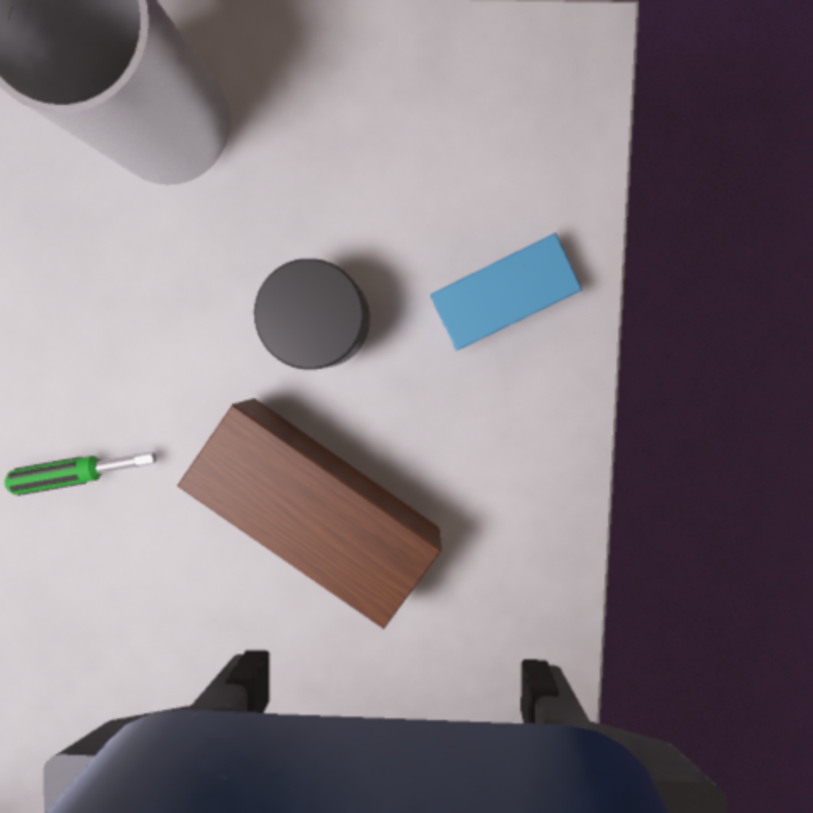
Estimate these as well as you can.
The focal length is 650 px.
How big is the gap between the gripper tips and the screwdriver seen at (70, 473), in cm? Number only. 28.7
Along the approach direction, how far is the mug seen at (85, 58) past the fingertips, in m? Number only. 0.183
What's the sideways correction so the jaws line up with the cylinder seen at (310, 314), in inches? 2.2 left
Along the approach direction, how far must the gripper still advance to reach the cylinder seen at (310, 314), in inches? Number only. 7.2
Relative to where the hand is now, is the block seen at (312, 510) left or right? left
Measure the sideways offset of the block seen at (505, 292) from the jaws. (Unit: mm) 47 right
